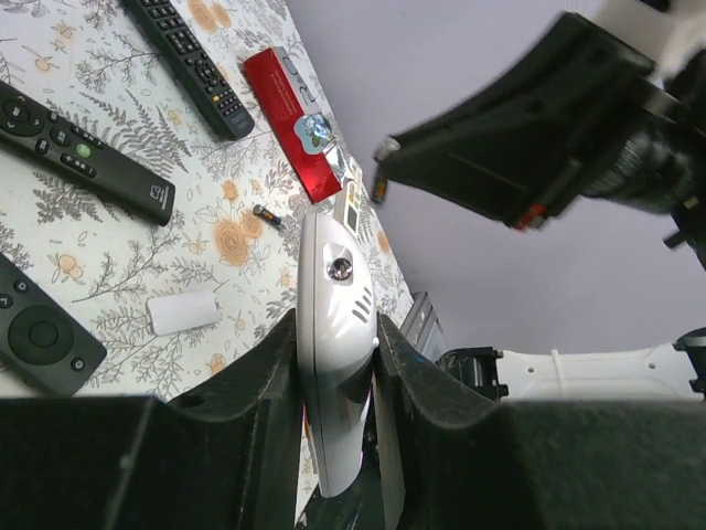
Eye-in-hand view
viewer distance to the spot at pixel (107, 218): 30 cm
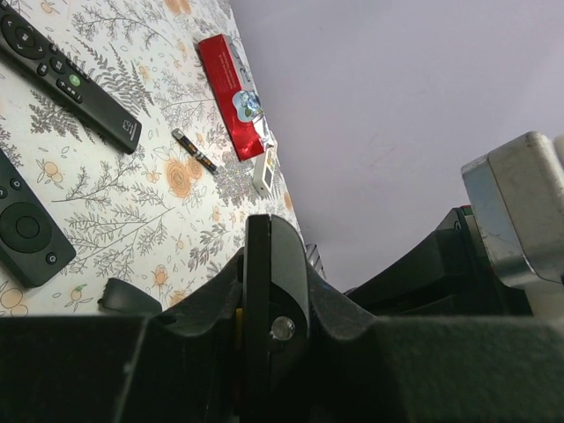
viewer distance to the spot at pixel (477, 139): 66 cm
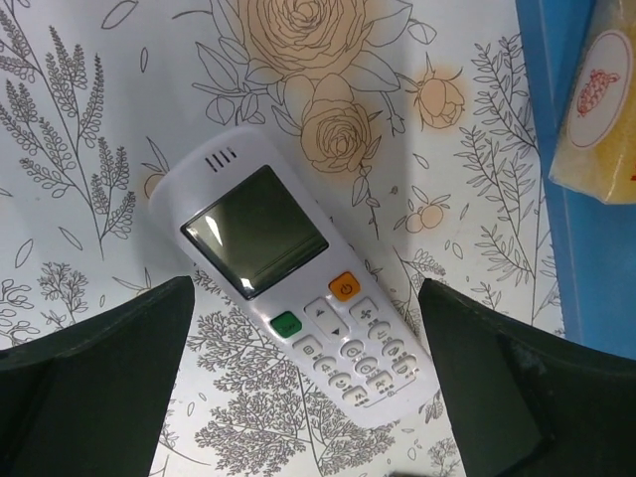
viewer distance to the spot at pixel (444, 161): 15 cm
